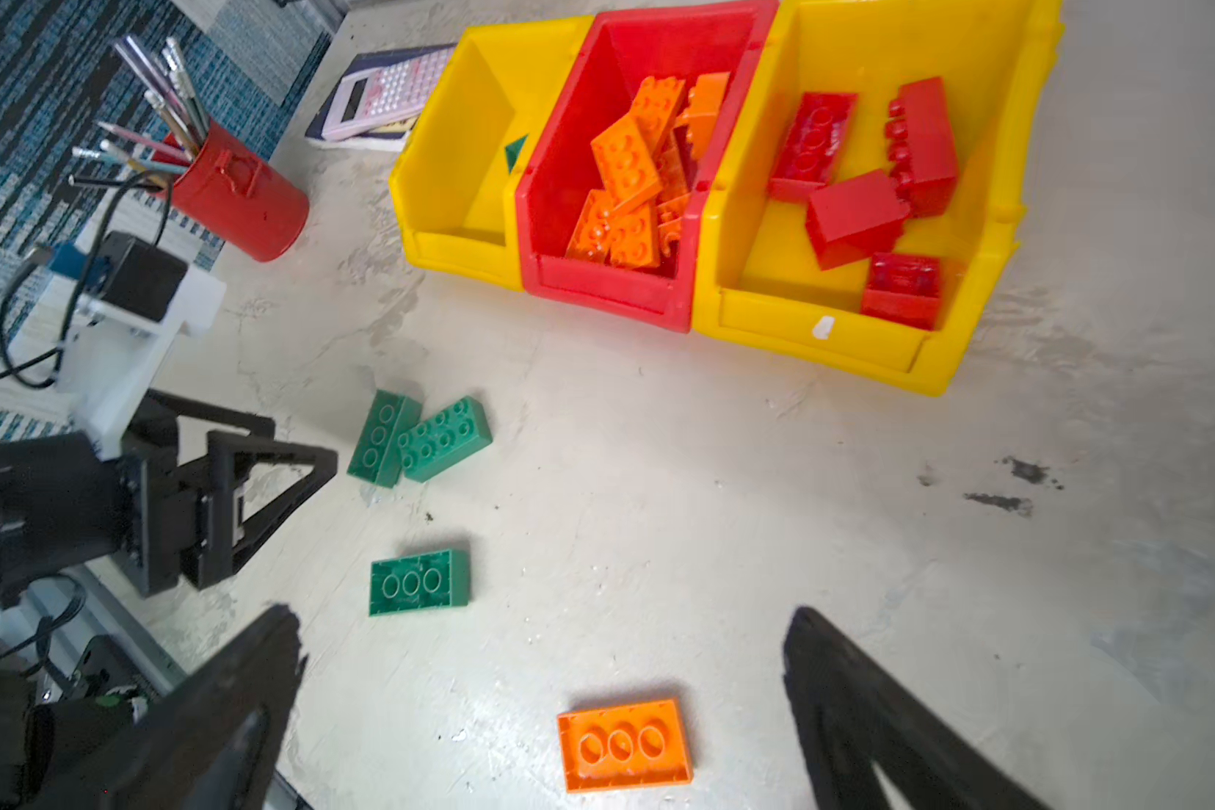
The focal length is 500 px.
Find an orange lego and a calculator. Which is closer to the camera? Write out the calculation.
Orange lego: pixel (625, 744), depth ~ 25.0 cm
Calculator: pixel (381, 95), depth ~ 52.4 cm
Comparison: 25.0 < 52.4
Answer: orange lego
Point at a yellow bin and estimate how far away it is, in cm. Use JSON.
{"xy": [973, 34], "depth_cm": 24.8}
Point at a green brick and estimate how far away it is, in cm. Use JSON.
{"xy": [415, 581], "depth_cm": 32.4}
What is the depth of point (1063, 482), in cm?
22.1
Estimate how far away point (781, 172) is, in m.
0.31
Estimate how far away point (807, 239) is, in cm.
30.2
